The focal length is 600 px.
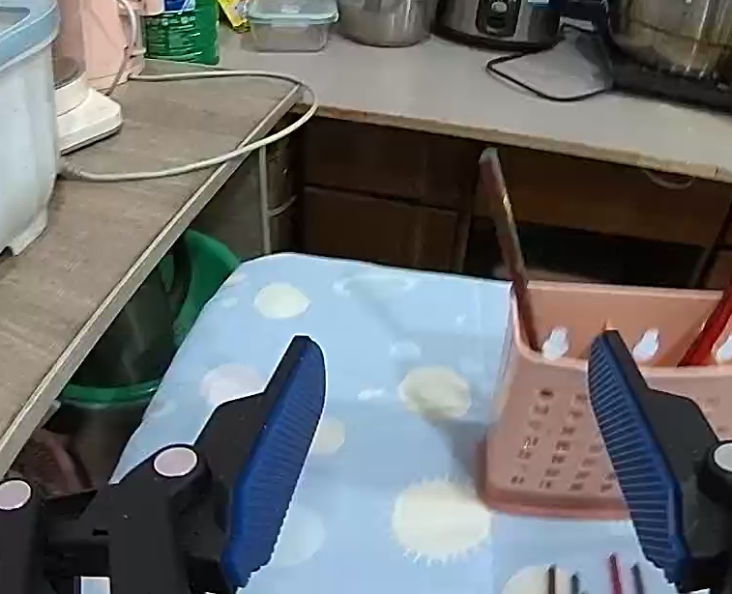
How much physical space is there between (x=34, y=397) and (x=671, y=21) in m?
0.946

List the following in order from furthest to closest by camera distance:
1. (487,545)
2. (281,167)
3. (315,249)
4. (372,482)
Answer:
1. (315,249)
2. (281,167)
3. (372,482)
4. (487,545)

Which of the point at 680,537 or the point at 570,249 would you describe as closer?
the point at 680,537

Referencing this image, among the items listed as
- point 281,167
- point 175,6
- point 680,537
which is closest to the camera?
point 680,537

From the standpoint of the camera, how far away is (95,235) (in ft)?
1.543

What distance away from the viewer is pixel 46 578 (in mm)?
68

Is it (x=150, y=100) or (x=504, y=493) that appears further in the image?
(x=150, y=100)

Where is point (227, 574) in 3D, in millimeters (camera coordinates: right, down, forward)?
(-19, 37, 70)

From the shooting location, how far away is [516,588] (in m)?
0.324

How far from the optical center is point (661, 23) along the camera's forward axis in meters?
0.776

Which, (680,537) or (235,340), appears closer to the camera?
(680,537)

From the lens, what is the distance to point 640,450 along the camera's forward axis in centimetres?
8.3

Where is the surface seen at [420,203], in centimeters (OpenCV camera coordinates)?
(8.7, -15.1, 94.5)

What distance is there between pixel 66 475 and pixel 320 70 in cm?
65.5

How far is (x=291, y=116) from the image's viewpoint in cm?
75.3

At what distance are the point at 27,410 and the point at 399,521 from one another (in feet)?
0.801

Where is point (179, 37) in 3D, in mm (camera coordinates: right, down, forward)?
(-277, -355, 761)

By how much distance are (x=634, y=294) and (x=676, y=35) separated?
699 mm

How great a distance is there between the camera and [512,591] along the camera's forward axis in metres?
0.323

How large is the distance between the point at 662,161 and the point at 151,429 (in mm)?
667

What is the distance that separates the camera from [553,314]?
0.330m

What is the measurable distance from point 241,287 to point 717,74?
83.0 centimetres

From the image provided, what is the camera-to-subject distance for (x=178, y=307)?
81.4 centimetres
